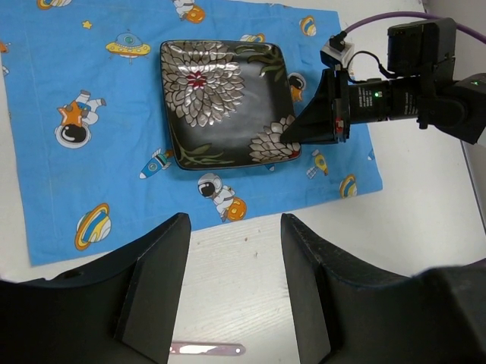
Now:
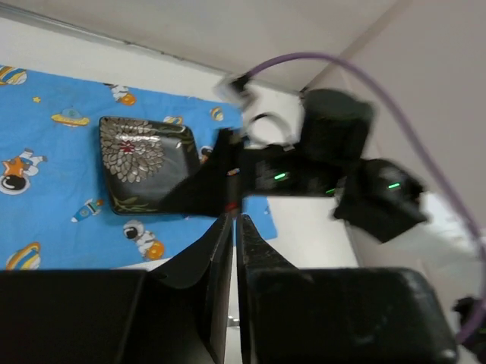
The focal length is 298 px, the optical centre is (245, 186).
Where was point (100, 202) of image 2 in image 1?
[169, 153]
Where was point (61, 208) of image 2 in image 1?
[127, 163]
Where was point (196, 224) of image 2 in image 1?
[284, 177]
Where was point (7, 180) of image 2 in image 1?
[66, 131]
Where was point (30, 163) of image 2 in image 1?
[88, 108]
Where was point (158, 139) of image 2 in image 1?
[236, 66]
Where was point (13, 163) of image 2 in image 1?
[70, 110]
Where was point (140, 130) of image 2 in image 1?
[212, 56]
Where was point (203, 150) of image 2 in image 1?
[290, 78]
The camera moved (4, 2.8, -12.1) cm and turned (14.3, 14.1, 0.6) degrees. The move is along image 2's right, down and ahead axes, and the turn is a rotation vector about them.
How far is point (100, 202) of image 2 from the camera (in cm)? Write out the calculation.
Match in image 1: (169, 153)
Lens distortion: small
With the camera's turn undone = (169, 153) rotated by (-14.3, -14.1, -0.6) degrees = (83, 230)
Disparity in y = 230 - 202 = 28 px
Pixels from centre = 230 - 186 = 44 px
Depth = (focal length * move down - pixels from centre * move ahead) / disparity = (298 * 2.8 - 44 * (-12.1)) / 28 = (834.4 - (-532.4)) / 28 = 1366.8 / 28 = 48.8 cm
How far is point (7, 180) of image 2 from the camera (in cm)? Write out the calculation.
Match in image 1: (66, 131)
Lens distortion: small
With the camera's turn undone = (66, 131) rotated by (-14.3, -14.1, -0.6) degrees = (-50, 205)
Disparity in x = -50 - 7 = -57 px
Pixels from centre = -50 - 245 = -295 px
Depth = (focal length * move right - pixels from centre * move ahead) / disparity = (298 * 4 - (-295) * (-12.1)) / (-57) = (1192 - 3569.5) / (-57) = -2377.5 / (-57) = 41.7 cm
